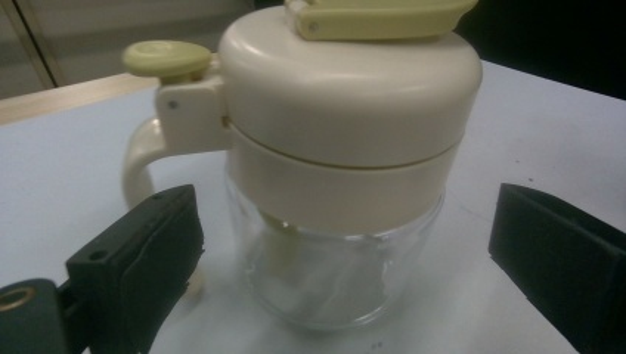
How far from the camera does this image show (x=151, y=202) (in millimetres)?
79

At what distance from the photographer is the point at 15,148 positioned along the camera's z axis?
0.22 metres

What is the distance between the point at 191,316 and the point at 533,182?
237 millimetres

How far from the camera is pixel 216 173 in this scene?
213 millimetres

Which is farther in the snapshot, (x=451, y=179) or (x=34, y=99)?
(x=34, y=99)

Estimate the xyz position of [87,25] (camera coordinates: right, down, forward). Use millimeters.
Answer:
(-790, -533, 1119)

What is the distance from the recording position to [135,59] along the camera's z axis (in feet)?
0.25

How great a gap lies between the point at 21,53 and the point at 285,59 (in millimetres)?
1393

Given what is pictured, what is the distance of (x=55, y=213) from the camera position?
7.04 inches

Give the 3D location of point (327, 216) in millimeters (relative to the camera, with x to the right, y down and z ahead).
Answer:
(4, 10, 80)

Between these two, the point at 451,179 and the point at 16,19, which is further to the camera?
the point at 16,19

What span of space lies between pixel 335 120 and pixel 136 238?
4.7 cm

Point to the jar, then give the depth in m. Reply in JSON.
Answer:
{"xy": [332, 183], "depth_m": 0.074}

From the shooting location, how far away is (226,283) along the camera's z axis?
0.500ft

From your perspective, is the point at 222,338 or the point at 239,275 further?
the point at 239,275

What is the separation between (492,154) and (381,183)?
220 millimetres

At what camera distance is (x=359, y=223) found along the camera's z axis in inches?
3.18

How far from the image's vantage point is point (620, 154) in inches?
10.40
